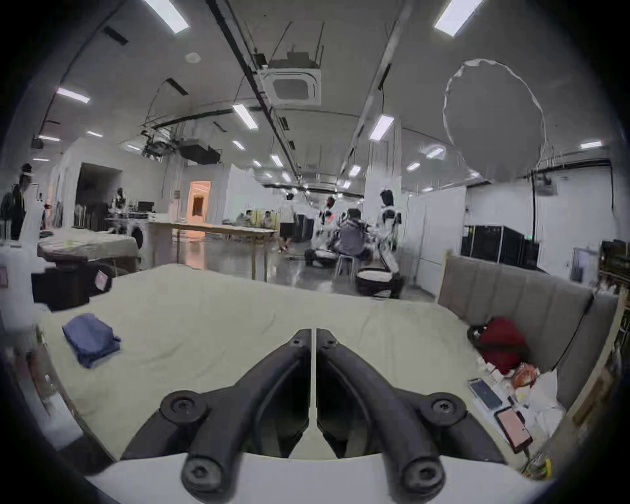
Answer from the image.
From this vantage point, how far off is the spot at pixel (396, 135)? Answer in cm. 522 cm
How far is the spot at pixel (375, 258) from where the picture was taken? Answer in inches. 132 in
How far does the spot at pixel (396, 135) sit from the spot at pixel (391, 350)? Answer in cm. 688 cm
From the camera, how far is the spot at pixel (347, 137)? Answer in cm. 632 cm
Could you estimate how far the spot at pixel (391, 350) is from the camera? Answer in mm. 545 mm
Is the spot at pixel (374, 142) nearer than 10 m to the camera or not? Yes
